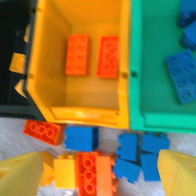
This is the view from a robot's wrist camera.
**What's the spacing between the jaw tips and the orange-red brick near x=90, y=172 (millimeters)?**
approx. 140 mm

